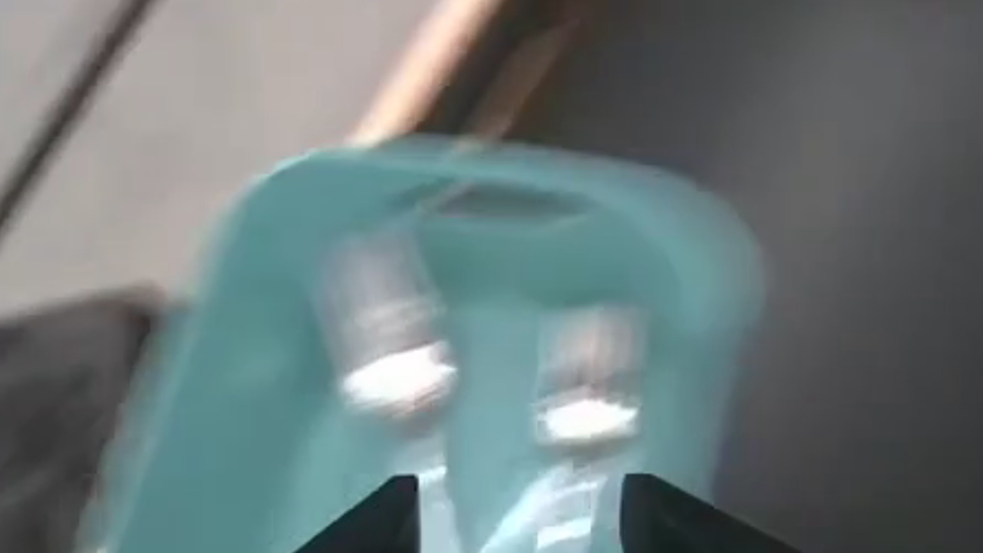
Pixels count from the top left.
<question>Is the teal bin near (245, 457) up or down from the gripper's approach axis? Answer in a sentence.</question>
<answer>Move down.</answer>
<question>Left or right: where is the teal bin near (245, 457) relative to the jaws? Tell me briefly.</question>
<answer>Hmm, left.</answer>
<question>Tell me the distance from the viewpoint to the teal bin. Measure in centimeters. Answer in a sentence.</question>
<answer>It's 23.5 centimeters away.</answer>
